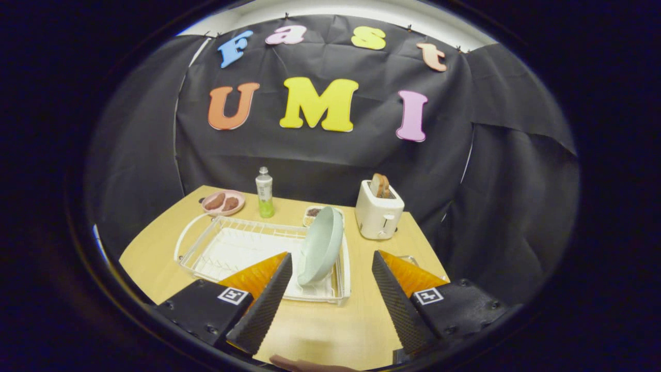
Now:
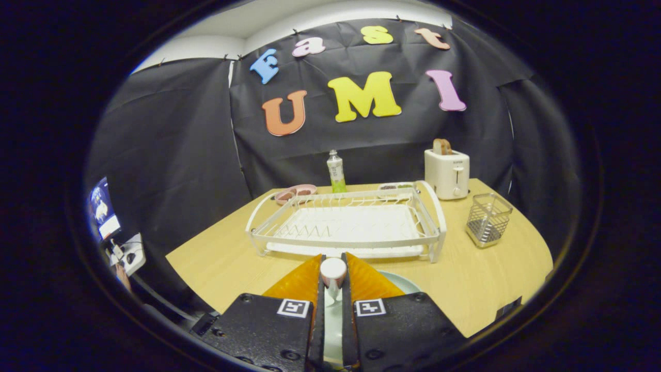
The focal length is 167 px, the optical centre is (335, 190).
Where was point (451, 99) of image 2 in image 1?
[412, 128]
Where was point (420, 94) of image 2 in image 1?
[381, 115]
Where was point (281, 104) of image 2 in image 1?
[229, 94]
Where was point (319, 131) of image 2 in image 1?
[259, 133]
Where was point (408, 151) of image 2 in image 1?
[346, 174]
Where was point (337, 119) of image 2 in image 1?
[282, 123]
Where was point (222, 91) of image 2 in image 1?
[181, 70]
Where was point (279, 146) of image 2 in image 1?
[215, 140]
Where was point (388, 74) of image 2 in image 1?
[355, 84]
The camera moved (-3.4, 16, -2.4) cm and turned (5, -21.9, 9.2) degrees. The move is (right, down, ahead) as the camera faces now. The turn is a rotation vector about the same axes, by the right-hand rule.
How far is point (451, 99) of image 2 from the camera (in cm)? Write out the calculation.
Same point in image 1: (412, 128)
Lens distortion: too large to triangulate
Estimated depth ≈ 58.0 cm
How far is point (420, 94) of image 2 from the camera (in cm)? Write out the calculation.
Same point in image 1: (381, 115)
Lens distortion: too large to triangulate
Estimated depth ≈ 63.8 cm
